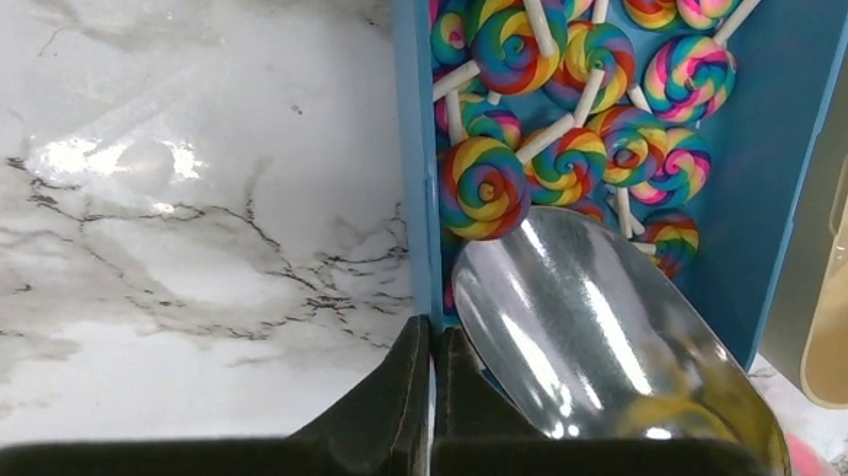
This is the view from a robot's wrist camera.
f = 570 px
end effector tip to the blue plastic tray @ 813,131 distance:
10.7cm.
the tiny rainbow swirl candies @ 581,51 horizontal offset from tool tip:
Right by 3.5cm.
